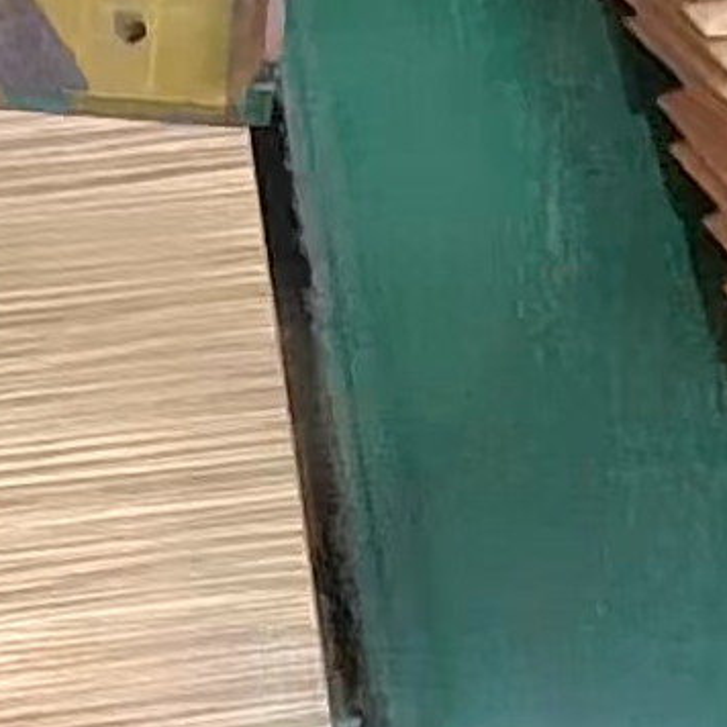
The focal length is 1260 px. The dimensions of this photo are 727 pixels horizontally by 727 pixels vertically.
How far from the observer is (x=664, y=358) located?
0.766 metres

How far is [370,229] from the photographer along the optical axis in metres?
0.795

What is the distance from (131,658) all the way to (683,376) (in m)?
0.350

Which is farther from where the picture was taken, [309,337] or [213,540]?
[309,337]

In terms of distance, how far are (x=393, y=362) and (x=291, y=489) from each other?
124 millimetres

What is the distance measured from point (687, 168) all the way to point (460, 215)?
0.142 meters

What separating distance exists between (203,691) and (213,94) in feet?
1.123

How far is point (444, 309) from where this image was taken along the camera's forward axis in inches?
30.63

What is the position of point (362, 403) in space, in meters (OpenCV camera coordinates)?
(-0.002, 0.022, 0.746)

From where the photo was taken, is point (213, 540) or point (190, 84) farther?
point (190, 84)

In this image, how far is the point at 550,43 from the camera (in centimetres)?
85.3

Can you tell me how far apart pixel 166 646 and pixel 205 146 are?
29.0cm

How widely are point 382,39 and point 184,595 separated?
40.4 centimetres

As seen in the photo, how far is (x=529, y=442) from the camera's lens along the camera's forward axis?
74.6cm

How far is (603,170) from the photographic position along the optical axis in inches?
32.14

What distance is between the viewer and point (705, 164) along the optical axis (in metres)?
0.783

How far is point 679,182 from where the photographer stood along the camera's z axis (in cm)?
81.0

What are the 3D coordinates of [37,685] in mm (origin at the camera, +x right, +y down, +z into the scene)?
(-161, 157, 627)

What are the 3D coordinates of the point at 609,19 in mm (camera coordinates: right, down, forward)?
(166, -235, 862)

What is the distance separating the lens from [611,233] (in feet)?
2.625
